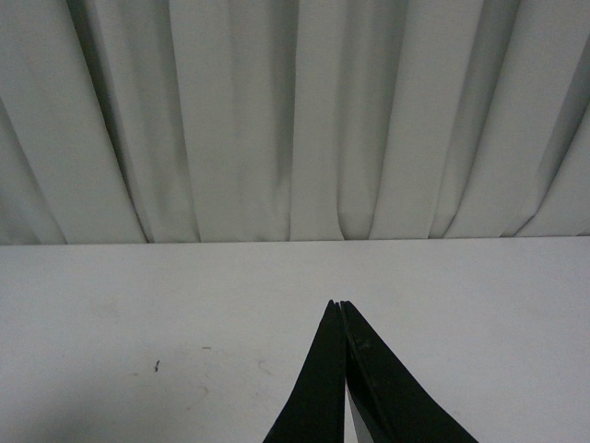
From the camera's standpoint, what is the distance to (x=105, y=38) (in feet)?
1.311

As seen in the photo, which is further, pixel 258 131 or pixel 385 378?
pixel 258 131

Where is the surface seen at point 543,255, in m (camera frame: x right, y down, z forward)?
(0.387, 0.046, 0.568)

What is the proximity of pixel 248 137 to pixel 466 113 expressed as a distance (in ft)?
0.932

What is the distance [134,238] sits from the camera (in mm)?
592

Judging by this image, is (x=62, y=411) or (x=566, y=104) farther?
(x=566, y=104)

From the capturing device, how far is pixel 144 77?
44.0 cm

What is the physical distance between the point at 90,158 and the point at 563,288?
0.672 meters

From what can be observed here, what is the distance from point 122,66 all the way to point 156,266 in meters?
0.275

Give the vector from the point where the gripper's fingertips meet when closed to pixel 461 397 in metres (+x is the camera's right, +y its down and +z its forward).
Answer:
(0.158, 0.149, 0.264)

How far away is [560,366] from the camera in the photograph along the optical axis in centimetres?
39.5

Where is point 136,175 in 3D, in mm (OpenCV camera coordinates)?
(-223, -71, 515)

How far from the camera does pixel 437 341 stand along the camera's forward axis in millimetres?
425

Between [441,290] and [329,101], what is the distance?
11.48 inches

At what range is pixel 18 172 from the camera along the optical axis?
0.516m

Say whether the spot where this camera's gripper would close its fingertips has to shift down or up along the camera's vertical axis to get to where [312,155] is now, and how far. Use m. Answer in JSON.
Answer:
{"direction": "up", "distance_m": 0.116}

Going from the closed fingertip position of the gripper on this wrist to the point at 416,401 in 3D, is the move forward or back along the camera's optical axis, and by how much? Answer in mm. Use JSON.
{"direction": "back", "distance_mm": 37}

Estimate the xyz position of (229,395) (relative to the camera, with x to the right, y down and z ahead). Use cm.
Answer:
(-6.6, 16.9, 36.5)

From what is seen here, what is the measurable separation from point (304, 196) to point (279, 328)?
0.628ft

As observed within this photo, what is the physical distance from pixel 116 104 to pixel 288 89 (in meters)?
0.215

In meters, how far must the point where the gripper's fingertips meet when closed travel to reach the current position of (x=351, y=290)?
0.412

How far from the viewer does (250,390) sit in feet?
1.214

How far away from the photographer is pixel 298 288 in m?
0.505

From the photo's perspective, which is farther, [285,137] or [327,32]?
[285,137]

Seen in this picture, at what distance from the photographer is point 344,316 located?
89 mm

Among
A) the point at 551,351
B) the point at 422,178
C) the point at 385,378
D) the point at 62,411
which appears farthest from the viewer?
the point at 422,178

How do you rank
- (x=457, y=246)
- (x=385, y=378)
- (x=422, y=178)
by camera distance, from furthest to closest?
(x=457, y=246) → (x=422, y=178) → (x=385, y=378)
